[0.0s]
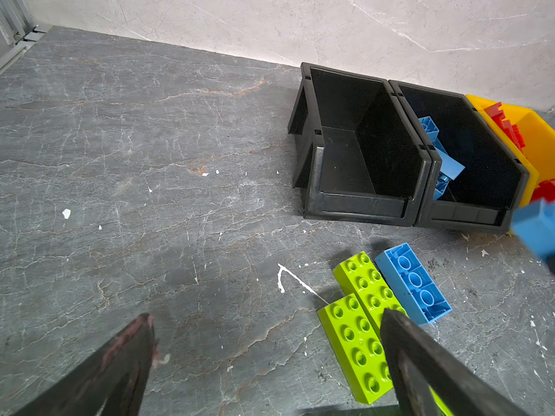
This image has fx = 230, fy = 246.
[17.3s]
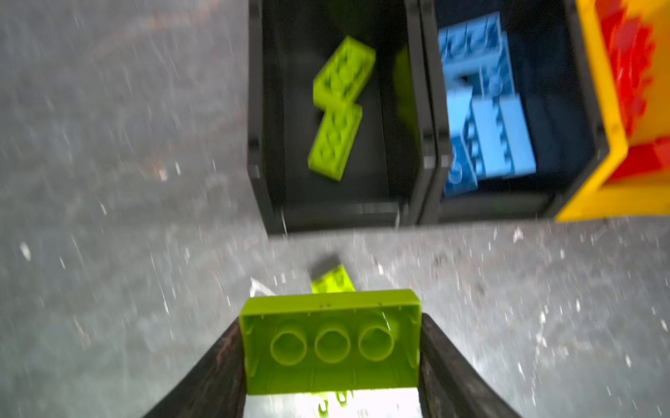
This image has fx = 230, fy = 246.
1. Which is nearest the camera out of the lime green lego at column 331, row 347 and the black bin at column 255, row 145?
lime green lego
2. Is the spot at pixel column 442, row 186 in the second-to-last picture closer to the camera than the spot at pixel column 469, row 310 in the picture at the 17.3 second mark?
No.
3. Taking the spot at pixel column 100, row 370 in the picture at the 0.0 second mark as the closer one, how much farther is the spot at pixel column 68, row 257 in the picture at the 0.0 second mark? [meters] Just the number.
0.119
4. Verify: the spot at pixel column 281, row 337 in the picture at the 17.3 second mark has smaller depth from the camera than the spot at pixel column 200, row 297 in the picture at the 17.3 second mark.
Yes.
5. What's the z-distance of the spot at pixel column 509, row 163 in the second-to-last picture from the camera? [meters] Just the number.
0.268
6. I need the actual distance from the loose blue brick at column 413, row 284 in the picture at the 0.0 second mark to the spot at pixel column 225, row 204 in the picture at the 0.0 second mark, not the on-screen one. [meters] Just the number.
0.196
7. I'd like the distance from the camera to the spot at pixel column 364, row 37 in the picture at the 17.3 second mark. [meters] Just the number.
0.219
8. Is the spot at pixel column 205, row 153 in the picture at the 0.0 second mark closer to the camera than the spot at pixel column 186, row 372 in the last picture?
No.
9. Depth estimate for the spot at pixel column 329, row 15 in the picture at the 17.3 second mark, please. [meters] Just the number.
0.195
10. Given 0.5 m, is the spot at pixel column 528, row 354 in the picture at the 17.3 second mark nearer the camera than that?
Yes.
